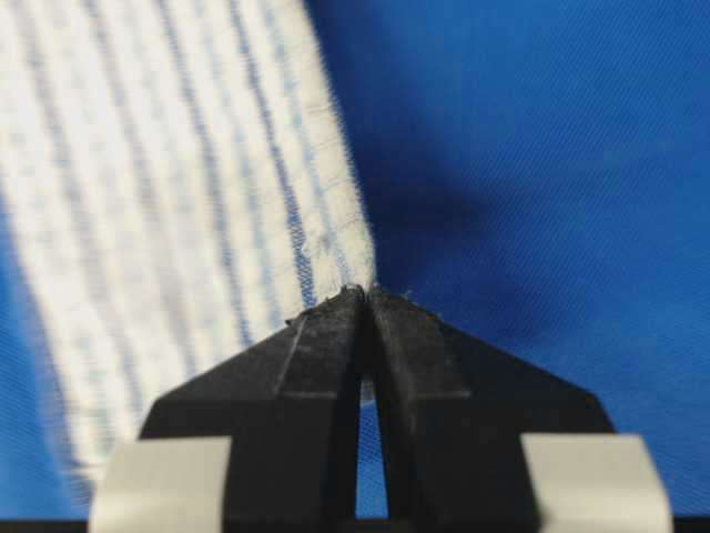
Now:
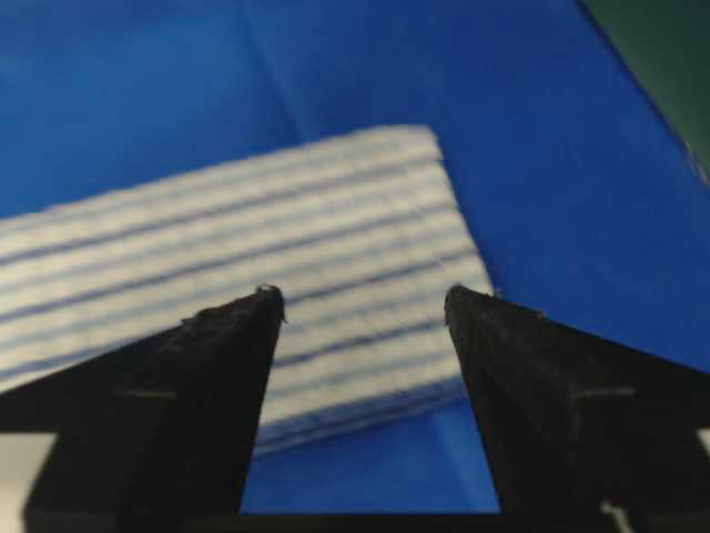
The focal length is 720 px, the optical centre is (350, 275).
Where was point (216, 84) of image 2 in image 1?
out of view
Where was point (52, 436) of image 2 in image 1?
on the gripper
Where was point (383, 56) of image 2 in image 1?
out of view
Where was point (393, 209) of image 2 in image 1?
out of view
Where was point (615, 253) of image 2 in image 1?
out of view
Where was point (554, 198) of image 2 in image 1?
out of view
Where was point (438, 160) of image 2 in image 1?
out of view
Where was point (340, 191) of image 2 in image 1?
out of view
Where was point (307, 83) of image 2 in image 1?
out of view
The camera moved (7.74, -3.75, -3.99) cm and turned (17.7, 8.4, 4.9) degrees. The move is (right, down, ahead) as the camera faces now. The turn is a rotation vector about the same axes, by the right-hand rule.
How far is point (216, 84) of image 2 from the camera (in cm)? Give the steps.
In image 1: out of view, so can't triangulate
Estimated depth ≈ 37.5 cm
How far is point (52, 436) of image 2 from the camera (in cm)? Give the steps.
In image 1: it moves with the camera, so can't triangulate
Estimated depth ≈ 8.2 cm
